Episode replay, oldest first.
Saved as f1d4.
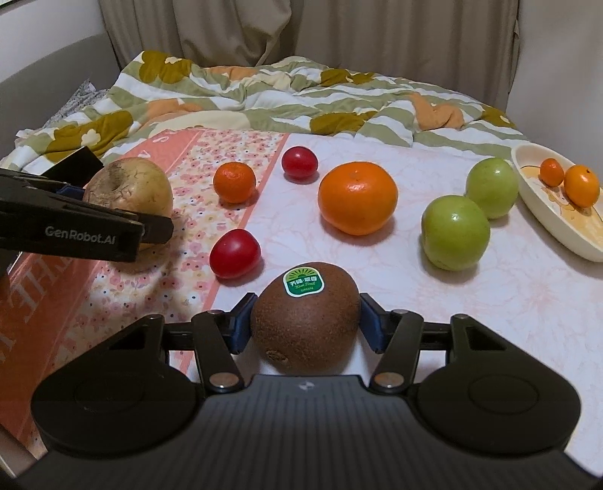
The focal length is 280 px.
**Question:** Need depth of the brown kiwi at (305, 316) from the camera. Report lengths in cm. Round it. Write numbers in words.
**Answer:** Eleven centimetres.

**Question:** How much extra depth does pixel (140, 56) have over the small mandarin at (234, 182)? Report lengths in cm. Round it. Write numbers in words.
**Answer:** Sixty-one centimetres.

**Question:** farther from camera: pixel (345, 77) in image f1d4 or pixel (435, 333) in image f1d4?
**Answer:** Pixel (345, 77) in image f1d4.

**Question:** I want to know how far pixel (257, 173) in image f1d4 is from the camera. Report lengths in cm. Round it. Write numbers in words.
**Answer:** Twenty-six centimetres.

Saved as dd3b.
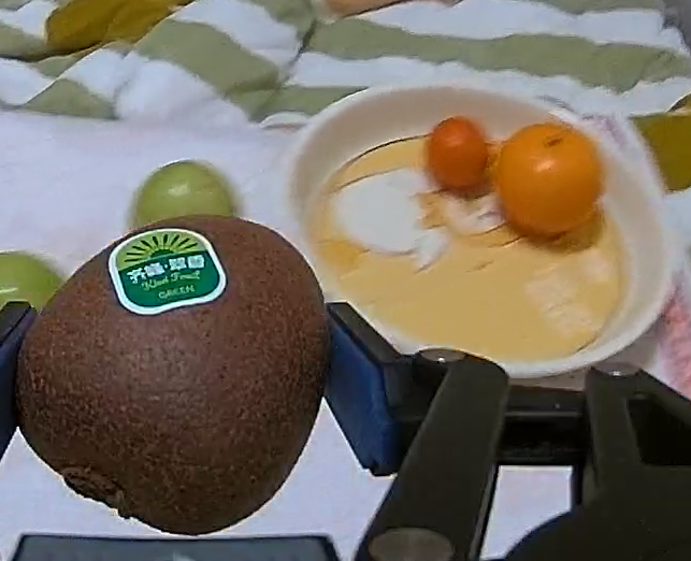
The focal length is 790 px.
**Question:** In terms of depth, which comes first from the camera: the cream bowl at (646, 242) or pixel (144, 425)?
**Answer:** Pixel (144, 425).

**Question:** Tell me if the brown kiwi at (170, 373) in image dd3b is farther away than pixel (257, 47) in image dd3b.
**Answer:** Nope.

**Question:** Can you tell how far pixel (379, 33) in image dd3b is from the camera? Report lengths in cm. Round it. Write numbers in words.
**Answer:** Eighty-nine centimetres.

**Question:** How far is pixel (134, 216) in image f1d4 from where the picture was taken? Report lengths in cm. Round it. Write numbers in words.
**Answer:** Thirteen centimetres.

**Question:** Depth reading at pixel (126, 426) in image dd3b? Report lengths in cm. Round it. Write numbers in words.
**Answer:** Eleven centimetres.

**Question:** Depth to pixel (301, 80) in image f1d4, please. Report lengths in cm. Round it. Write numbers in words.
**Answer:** Ninety-five centimetres.

